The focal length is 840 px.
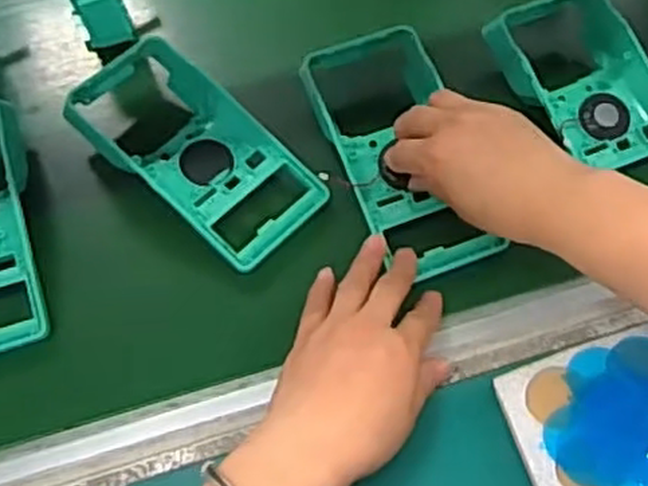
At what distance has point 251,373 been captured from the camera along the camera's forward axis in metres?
0.511

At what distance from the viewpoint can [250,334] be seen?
1.733 feet

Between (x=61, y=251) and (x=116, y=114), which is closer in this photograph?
(x=61, y=251)

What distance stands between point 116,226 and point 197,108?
10.2cm

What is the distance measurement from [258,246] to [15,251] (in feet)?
0.498

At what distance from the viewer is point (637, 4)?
629mm

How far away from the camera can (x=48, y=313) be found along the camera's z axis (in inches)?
21.50

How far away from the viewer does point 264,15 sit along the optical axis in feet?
2.251

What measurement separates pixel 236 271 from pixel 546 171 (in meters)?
0.207

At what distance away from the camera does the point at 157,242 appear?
0.573 m

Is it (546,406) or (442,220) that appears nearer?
(546,406)

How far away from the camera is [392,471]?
44.2cm

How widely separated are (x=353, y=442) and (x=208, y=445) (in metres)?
0.115

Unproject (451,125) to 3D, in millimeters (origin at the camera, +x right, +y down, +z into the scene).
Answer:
(71, -65, 459)

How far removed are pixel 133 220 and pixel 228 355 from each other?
0.124 metres

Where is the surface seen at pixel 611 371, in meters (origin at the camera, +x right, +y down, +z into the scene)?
(0.154, 0.069, 0.439)

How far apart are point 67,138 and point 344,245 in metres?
0.228

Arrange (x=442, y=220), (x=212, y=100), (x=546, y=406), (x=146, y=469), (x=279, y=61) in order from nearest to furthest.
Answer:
(x=546, y=406)
(x=146, y=469)
(x=442, y=220)
(x=212, y=100)
(x=279, y=61)

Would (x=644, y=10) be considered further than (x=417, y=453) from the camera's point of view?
Yes

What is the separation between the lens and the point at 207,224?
54.2 centimetres

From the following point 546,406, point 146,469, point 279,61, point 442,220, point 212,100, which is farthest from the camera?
point 279,61

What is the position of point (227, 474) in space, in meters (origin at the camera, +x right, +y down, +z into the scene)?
(-0.042, 0.104, 0.385)

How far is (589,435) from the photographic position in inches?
16.64
